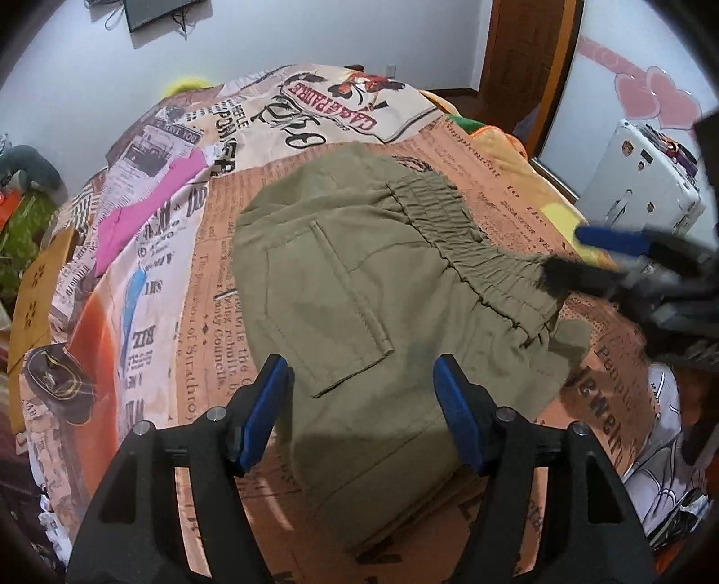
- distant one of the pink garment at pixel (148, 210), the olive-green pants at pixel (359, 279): the pink garment
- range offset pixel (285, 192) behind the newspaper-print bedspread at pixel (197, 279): 46 mm
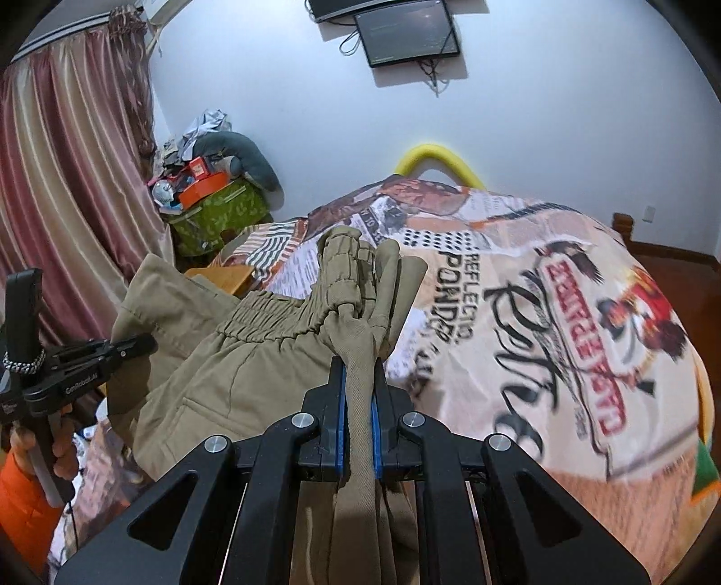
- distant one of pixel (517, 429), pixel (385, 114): pixel (385, 114)
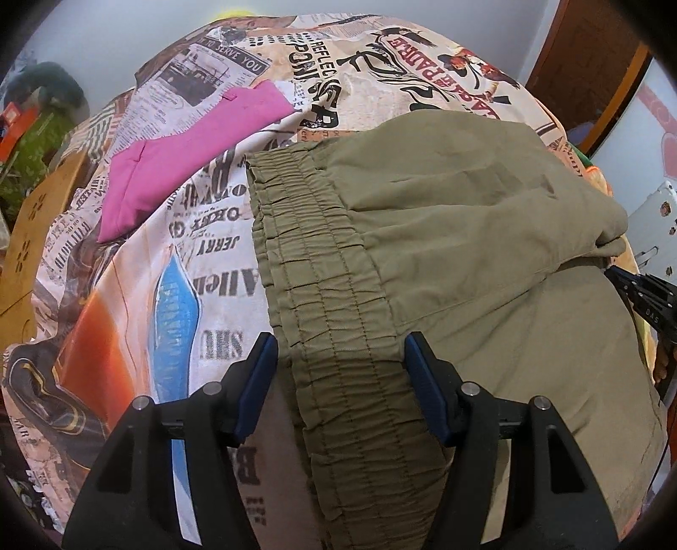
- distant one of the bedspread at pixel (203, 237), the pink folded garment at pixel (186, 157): the pink folded garment
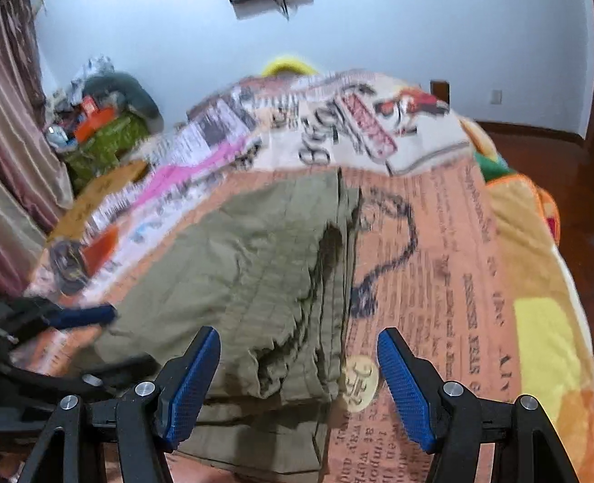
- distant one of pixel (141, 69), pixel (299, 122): pixel (141, 69)
